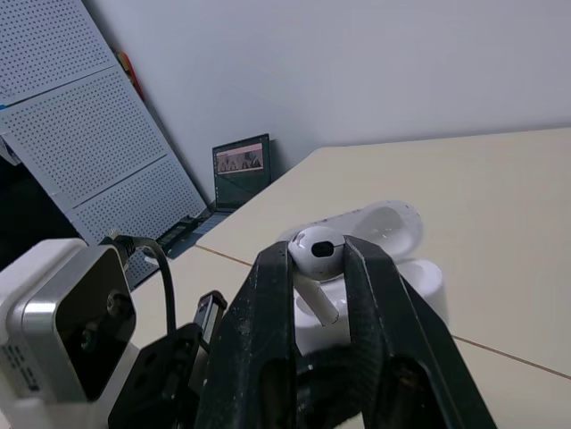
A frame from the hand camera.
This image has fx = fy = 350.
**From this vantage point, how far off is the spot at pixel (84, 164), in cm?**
106.3 cm

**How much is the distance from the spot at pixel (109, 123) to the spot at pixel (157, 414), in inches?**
45.9 in

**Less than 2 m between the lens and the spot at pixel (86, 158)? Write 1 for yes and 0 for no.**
1

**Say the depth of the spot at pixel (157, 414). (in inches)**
4.6 in

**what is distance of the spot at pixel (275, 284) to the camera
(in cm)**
7.4 cm

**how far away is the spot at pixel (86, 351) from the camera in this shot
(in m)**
0.109 m

